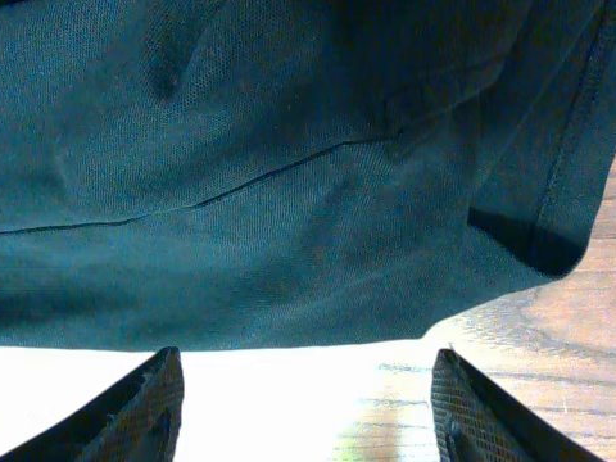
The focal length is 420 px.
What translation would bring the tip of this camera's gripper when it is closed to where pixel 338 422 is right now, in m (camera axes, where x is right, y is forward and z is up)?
(0.016, 0.120, -0.065)

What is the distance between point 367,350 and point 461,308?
4.8 centimetres

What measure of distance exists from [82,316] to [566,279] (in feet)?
0.69

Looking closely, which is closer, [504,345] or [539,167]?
[539,167]

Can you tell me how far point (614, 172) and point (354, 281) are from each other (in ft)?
0.34

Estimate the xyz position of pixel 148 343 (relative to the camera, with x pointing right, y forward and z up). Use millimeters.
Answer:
(-75, 195, -53)

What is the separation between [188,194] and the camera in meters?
0.15

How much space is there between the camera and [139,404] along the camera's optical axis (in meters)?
0.07

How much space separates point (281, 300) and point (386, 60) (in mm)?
100

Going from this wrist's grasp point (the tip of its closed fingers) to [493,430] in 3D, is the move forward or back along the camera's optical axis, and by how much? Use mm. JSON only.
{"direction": "back", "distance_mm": 29}

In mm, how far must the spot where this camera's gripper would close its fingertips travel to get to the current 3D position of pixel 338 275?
70

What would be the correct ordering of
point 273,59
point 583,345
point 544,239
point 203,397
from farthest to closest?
point 203,397, point 583,345, point 544,239, point 273,59

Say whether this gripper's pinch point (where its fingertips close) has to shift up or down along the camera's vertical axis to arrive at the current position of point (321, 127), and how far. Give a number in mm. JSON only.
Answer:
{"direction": "up", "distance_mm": 68}

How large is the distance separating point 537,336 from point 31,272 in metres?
0.23

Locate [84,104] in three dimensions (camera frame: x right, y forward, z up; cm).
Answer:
(-7.8, 14.4, 4.4)

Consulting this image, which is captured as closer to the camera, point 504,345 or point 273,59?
point 273,59

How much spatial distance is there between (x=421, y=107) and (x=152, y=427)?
4.60 inches

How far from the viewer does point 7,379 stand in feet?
0.74

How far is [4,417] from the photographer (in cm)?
23.9

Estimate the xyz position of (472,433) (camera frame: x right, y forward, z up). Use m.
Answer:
(0.029, 0.074, -0.036)

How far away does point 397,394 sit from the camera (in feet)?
0.67

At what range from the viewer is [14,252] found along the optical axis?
0.576 ft

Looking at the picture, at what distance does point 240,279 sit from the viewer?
17.0 cm

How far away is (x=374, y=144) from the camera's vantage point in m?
0.14

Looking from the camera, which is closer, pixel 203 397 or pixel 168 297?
pixel 168 297

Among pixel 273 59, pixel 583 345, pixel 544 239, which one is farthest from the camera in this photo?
pixel 583 345

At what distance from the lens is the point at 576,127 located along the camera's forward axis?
142 millimetres
